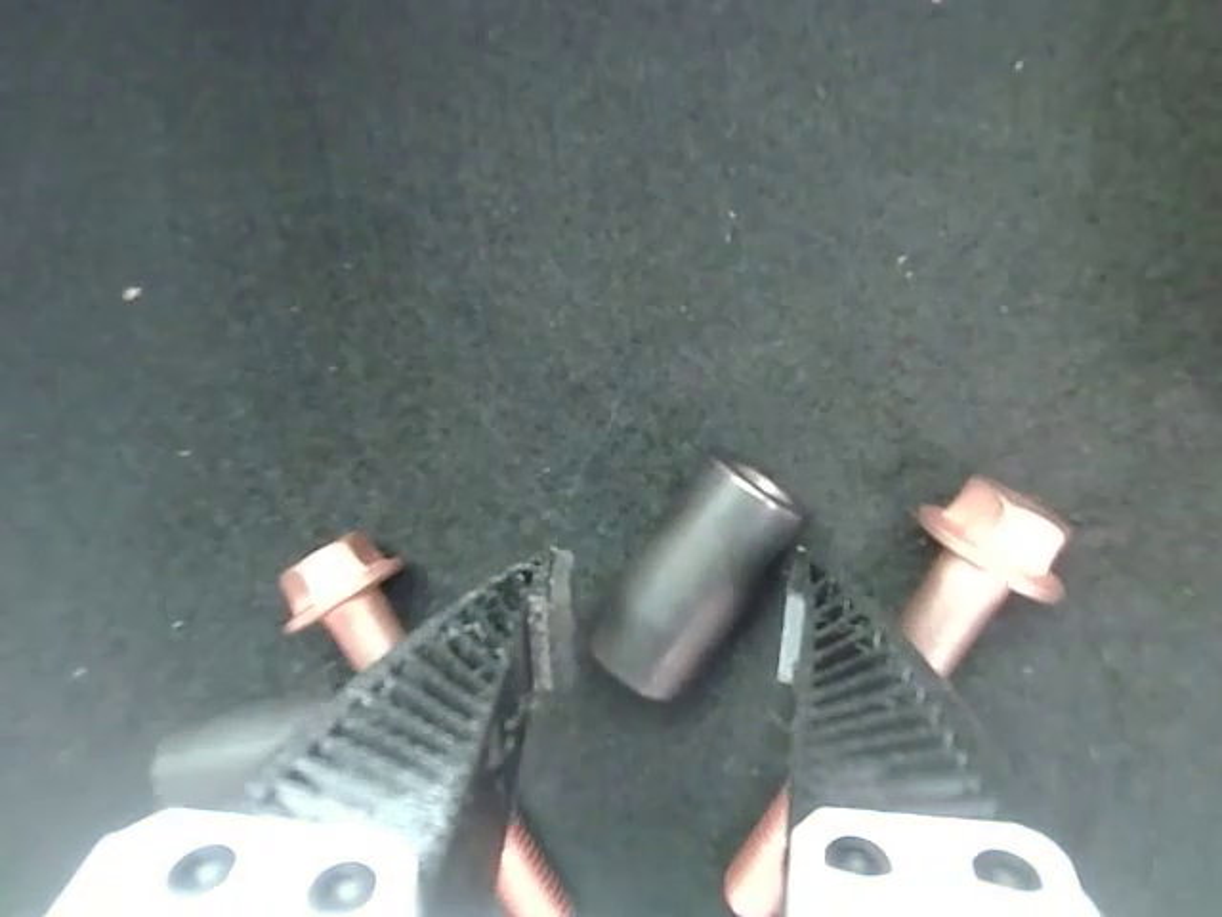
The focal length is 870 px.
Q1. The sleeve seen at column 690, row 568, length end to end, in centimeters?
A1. 3.7 centimeters

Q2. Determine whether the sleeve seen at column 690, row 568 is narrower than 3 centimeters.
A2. yes

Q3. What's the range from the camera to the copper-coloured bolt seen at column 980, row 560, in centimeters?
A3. 11.2 centimeters

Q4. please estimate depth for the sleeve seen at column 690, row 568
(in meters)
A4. 0.124 meters

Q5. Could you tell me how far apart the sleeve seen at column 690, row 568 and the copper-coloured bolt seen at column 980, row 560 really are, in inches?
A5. 1.5 inches

